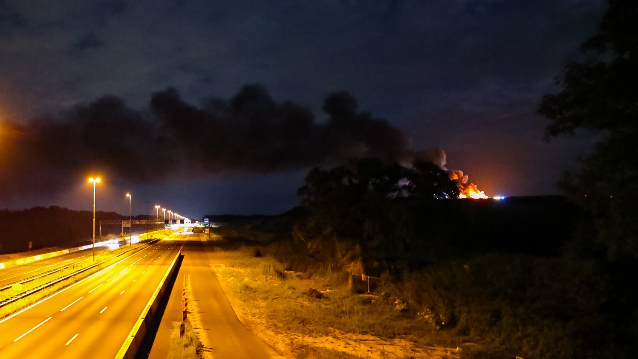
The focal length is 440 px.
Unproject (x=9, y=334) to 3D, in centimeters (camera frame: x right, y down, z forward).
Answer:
(-1209, 604, 1720)

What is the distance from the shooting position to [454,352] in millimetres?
16625

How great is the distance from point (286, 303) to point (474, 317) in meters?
12.3

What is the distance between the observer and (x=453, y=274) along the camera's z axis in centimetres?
2212

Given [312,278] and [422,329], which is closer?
[422,329]

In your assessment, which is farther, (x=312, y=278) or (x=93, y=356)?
(x=312, y=278)

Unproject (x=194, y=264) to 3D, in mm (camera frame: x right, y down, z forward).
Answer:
(-14555, 9894, 51500)

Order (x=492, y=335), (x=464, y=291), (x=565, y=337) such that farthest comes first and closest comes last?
(x=464, y=291) > (x=492, y=335) > (x=565, y=337)

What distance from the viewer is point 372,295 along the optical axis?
2936 centimetres

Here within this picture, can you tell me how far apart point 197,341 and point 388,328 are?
8878mm

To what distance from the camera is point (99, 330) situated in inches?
709

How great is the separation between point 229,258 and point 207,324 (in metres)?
39.5

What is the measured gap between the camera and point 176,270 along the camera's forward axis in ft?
142

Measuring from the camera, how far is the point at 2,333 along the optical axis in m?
17.4

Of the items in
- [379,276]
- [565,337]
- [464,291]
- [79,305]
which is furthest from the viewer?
[379,276]

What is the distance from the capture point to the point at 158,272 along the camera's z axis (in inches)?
1674

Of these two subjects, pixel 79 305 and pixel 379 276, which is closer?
pixel 79 305

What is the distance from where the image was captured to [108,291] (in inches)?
1176

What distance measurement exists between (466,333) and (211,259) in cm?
4499

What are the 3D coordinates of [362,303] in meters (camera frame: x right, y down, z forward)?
(2.72, 7.67, 27.27)

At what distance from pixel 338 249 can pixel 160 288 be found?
16176mm

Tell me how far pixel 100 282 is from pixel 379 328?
83.5ft

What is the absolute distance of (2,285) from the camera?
1297 inches
